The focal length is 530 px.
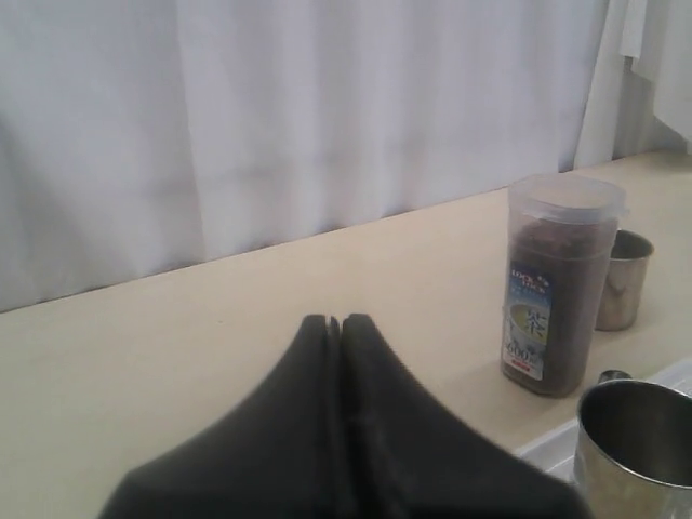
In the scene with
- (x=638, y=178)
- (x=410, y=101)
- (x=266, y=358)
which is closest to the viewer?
(x=266, y=358)

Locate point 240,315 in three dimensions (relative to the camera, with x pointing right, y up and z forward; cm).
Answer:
(-11.0, -8.5, 56.7)

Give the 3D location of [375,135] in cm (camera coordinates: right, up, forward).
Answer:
(4.6, 14.3, 76.4)

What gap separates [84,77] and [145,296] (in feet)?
0.816

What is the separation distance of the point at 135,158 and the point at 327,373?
1.972ft

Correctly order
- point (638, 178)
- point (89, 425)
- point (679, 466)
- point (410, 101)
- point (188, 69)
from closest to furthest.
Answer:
point (679, 466), point (89, 425), point (188, 69), point (410, 101), point (638, 178)

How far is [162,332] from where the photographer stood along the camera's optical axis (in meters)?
0.545

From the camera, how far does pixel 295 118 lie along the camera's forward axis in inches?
27.65

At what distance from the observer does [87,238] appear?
634mm

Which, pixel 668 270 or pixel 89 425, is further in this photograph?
pixel 668 270

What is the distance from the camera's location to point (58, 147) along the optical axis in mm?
588

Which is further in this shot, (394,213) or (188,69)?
(394,213)

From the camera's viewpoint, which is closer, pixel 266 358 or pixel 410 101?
pixel 266 358

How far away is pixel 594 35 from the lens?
910mm

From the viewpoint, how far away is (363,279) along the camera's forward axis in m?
0.630

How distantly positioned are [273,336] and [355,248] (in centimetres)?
22.0

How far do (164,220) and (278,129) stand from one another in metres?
0.185

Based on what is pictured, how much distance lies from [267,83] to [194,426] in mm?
423

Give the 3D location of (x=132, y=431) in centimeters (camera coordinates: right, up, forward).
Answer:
(-16.4, -15.3, 41.8)

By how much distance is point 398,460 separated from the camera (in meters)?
0.062

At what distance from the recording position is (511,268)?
1.395ft

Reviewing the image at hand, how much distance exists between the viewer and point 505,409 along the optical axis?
0.426 metres

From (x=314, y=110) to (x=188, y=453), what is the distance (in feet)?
2.217
